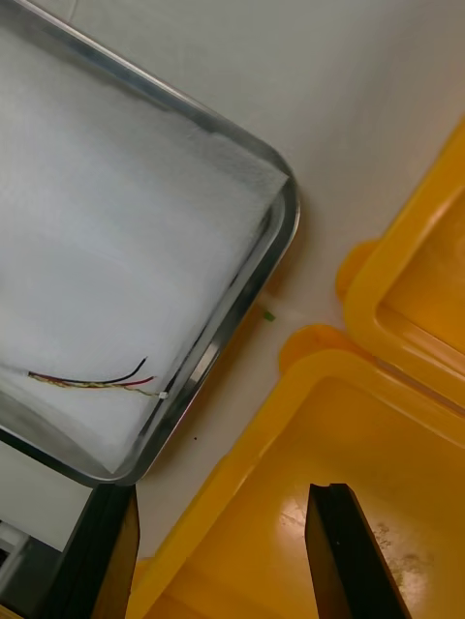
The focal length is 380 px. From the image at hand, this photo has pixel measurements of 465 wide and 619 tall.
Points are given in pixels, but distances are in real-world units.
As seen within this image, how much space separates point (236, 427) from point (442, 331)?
155mm

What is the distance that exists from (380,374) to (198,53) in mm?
205

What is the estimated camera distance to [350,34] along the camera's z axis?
0.684ft

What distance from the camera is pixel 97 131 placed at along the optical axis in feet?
0.76

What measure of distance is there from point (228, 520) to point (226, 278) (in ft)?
0.65

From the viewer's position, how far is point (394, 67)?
0.21 meters

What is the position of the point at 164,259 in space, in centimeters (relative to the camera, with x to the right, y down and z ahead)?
(-3.9, -3.2, 24.7)

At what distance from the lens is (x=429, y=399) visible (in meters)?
0.19

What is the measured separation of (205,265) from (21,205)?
0.13 m

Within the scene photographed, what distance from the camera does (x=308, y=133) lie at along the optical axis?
0.22m

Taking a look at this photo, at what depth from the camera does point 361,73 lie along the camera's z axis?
0.21 meters

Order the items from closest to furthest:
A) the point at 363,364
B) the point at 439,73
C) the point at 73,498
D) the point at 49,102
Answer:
the point at 363,364, the point at 439,73, the point at 49,102, the point at 73,498

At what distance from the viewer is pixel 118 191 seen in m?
0.24

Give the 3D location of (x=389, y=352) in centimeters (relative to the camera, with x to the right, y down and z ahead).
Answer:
(8.1, 2.1, 18.6)

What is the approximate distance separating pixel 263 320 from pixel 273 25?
17.3 centimetres

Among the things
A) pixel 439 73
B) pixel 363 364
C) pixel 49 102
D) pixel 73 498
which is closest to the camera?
pixel 363 364

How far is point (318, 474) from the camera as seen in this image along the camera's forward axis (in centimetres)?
28.2

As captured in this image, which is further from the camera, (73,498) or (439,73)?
(73,498)

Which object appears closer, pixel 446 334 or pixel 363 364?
pixel 363 364

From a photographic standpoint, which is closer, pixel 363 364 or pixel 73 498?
pixel 363 364

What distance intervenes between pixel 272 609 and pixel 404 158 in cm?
36.5

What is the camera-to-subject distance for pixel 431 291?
0.787 ft

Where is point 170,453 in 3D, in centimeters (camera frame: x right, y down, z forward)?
(-4.2, 11.2, 29.5)
